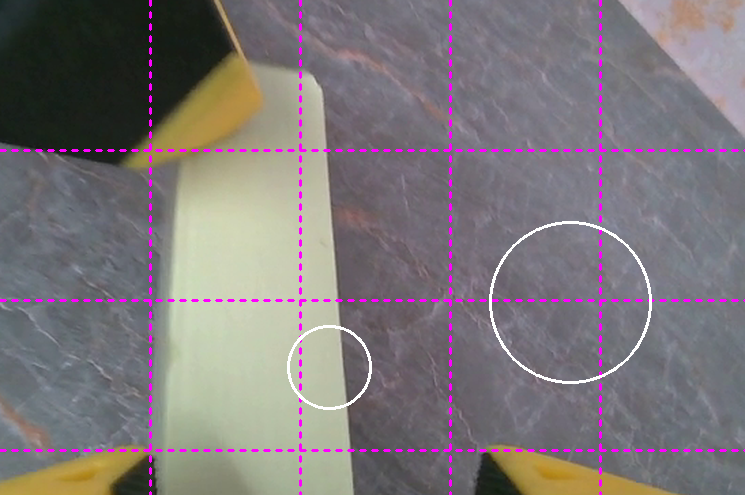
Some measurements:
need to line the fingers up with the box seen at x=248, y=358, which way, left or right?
left
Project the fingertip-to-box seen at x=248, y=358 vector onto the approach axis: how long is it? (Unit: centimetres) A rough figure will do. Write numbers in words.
three centimetres
